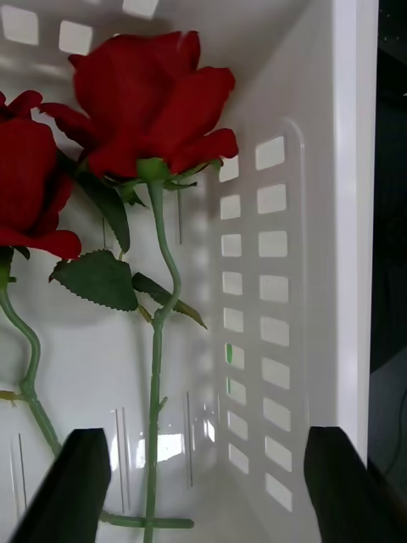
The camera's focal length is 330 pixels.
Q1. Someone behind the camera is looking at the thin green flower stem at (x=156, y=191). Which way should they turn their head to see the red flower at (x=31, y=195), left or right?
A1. left

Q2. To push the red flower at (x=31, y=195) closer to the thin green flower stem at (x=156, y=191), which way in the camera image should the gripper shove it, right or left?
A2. right

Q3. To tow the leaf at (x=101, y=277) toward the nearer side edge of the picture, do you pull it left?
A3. yes

